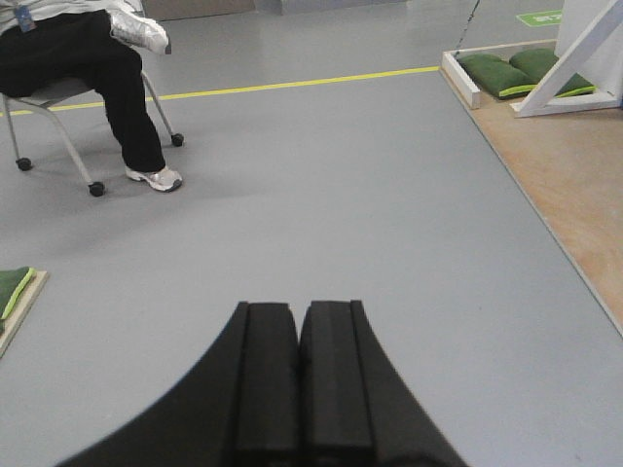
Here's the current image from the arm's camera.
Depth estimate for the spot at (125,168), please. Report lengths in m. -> 2.10 metres
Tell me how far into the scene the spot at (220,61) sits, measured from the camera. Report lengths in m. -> 3.15 metres
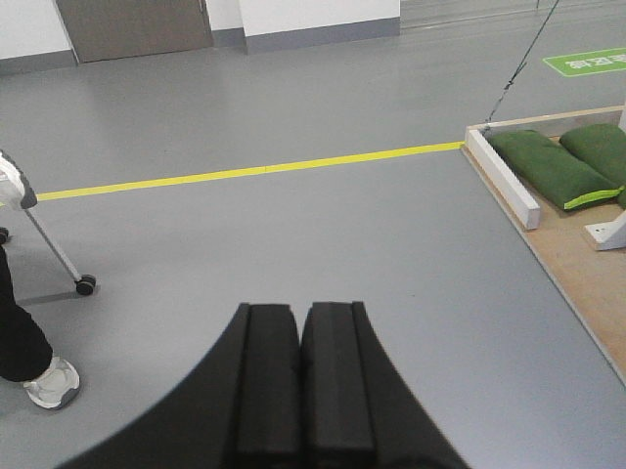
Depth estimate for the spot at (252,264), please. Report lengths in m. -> 1.49 metres
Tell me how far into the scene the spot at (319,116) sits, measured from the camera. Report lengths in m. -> 2.29 metres
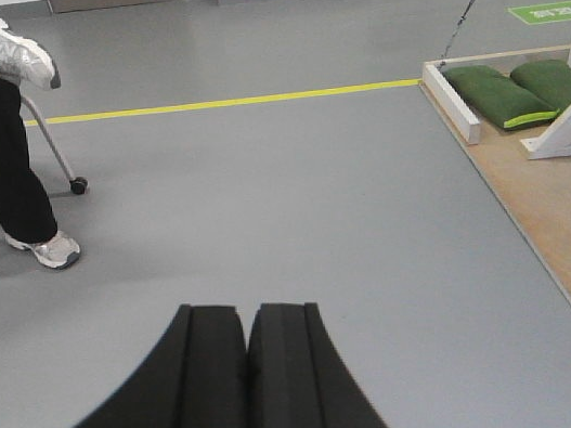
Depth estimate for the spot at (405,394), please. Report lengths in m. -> 1.12 metres
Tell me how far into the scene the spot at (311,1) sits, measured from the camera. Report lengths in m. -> 3.34 metres
